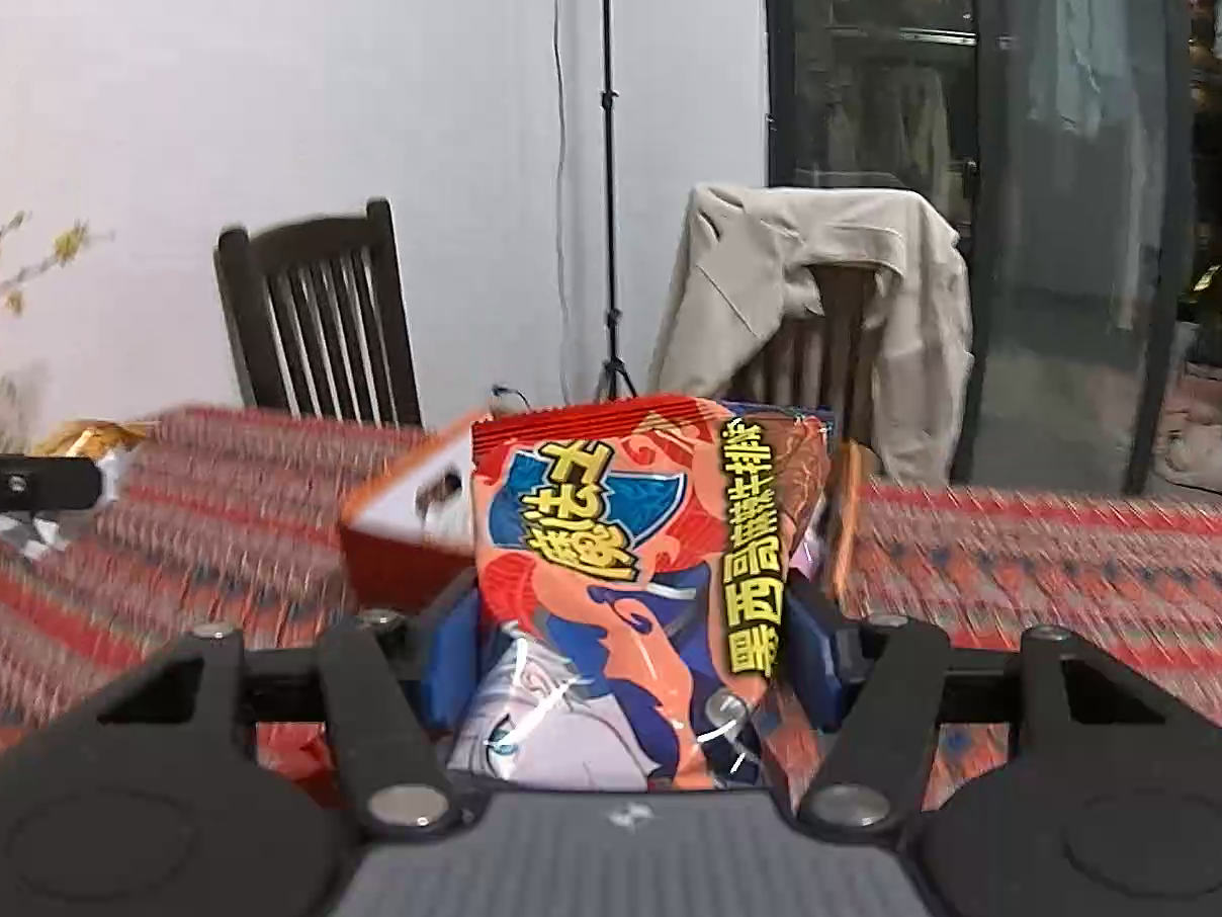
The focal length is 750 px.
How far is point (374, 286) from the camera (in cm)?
125.7
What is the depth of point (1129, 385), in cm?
180.0
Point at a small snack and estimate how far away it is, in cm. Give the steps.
Location: (639, 532)
Opposite edges: (480, 581), (783, 603)
Apparent size = √((783 − 480)² + (603 − 581)²) = 304 px
Actual size ≈ 5.0 cm
Depth = focal length × actual size / apparent size = 750 × 5.0 / 304 = 12.3 cm
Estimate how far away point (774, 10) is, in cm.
173.2
